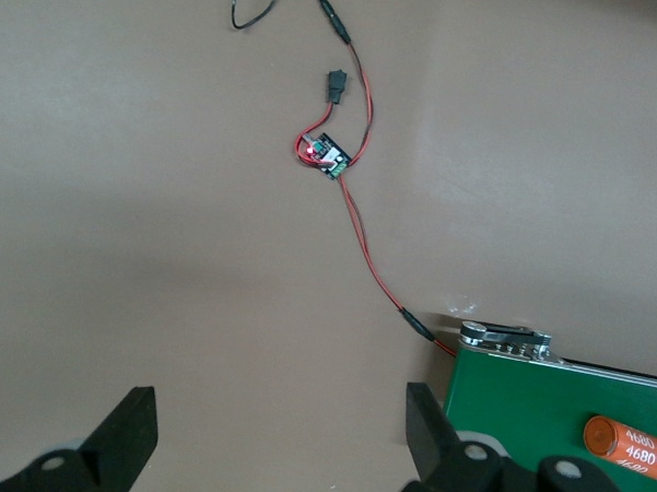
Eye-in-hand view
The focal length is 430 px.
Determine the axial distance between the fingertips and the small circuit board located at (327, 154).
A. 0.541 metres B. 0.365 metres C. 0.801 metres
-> B.
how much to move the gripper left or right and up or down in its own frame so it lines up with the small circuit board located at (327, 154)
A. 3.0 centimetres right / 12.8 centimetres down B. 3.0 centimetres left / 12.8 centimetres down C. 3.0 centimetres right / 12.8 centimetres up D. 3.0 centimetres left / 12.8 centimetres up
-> C.
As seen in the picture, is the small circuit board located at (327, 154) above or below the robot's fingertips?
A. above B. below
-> A.
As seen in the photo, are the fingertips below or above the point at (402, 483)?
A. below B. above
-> B.
